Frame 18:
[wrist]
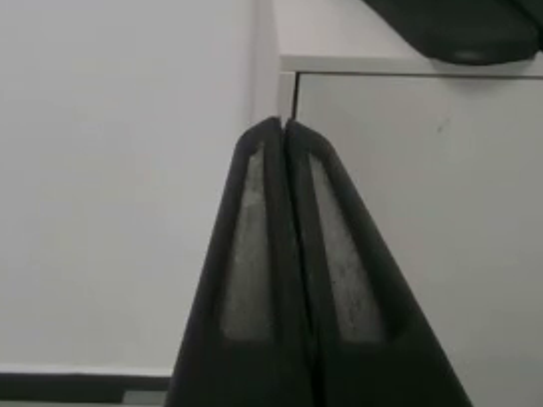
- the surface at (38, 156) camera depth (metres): 0.646
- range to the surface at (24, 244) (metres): 0.722
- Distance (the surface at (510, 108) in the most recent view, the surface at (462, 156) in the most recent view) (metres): 0.034
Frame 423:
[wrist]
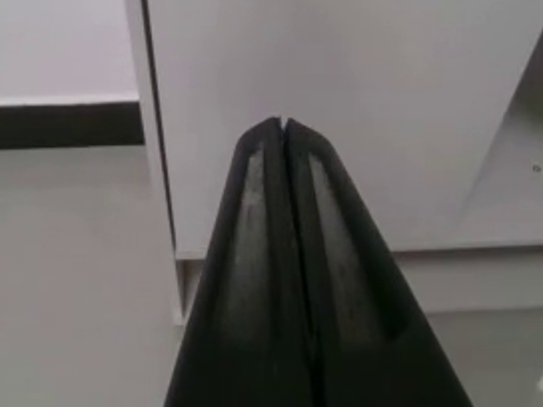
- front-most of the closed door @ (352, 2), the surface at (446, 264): closed door @ (352, 2)
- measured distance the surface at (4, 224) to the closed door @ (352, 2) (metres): 0.481
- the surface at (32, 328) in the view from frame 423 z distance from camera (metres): 0.611
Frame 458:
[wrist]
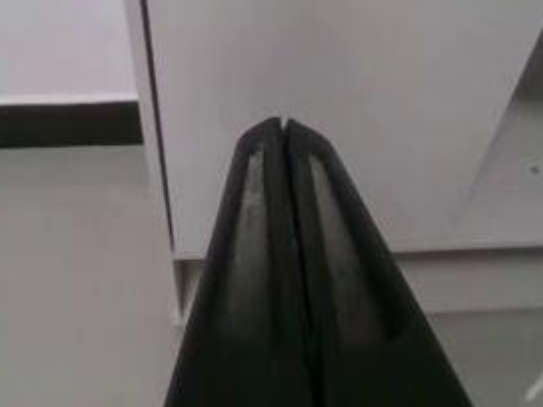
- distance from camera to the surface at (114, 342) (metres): 0.613
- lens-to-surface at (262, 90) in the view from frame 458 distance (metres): 0.379
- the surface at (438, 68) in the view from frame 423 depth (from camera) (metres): 0.378
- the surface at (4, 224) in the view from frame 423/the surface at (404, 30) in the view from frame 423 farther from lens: surface at (4, 224) in the view from frame 423
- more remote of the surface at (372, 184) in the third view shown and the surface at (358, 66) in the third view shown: surface at (372, 184) in the third view shown
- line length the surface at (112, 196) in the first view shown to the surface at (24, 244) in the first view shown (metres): 0.128
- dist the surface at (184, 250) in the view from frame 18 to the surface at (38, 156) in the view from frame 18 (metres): 0.193
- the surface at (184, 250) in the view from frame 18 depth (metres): 0.739
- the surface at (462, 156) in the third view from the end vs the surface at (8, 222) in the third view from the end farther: surface at (8, 222) in the third view from the end
